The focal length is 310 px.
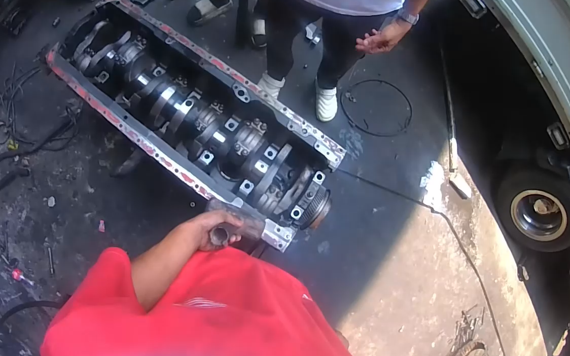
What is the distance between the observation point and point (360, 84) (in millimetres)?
1619

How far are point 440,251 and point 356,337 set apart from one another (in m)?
0.67

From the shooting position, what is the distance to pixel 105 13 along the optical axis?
860 millimetres

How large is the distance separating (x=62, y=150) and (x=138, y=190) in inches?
17.28

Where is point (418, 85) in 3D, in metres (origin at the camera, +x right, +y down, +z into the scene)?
(0.817, -0.525, 1.698)

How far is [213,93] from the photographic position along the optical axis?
1.00 meters

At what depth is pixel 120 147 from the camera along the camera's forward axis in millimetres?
1288

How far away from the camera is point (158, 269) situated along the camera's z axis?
1.517 feet

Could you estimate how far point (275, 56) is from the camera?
4.425 feet

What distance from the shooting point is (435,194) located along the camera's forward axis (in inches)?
64.88

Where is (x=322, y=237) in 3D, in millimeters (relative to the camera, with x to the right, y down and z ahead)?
(182, 290, 1485)

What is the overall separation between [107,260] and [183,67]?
31.70 inches

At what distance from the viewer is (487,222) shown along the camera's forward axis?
1.73m

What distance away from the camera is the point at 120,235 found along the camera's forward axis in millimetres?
1233

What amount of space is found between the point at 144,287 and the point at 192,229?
0.484ft

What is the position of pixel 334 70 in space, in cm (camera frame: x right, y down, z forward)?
(21.3, -43.5, 121.9)
